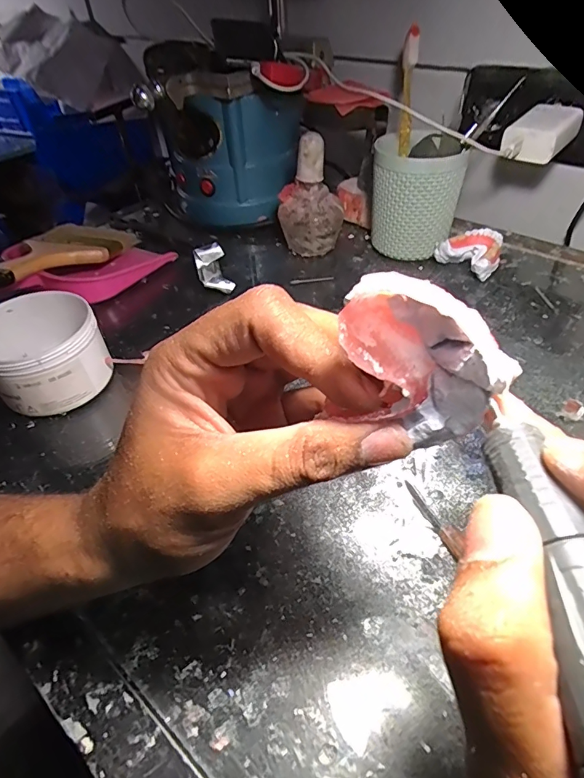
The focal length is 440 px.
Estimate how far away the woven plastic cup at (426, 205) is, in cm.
49.4
